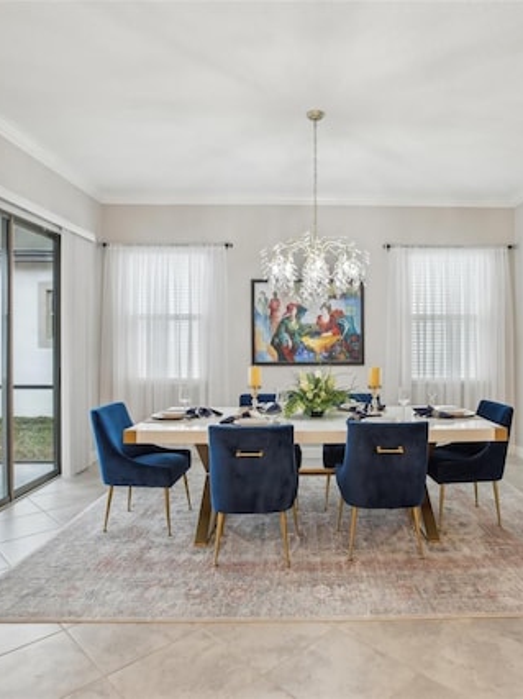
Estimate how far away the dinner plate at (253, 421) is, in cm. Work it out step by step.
Endpoints: (234, 423), (273, 421)
Actual span ≈ 24.7 cm
Apparent span = √((273 − 234)² + (423 − 421)²) = 39 px
Focal length ≈ 520 px
Distance = focal length × actual span / apparent span = 520 × 24.7 / 39 = 329.3 cm
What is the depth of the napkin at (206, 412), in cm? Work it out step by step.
Endpoints: (185, 413), (222, 412)
Actual span ≈ 25.6 cm
Apparent span = √((222 − 185)² + (413 − 412)²) = 37 px
Distance = focal length × actual span / apparent span = 520 × 25.6 / 37 = 359.8 cm
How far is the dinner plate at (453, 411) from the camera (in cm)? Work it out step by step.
Endpoints: (433, 411), (474, 411)
Actual span ≈ 28.0 cm
Apparent span = 474 − 433 = 41 px
Distance = focal length × actual span / apparent span = 520 × 28.0 / 41 = 355.1 cm
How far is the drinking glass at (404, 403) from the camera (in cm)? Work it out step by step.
Endpoints: (402, 386), (407, 421)
Actual span ≈ 25.1 cm
Apparent span = √((407 − 402)² + (421 − 386)²) = 35 px
Distance = focal length × actual span / apparent span = 520 × 25.1 / 35 = 372.9 cm
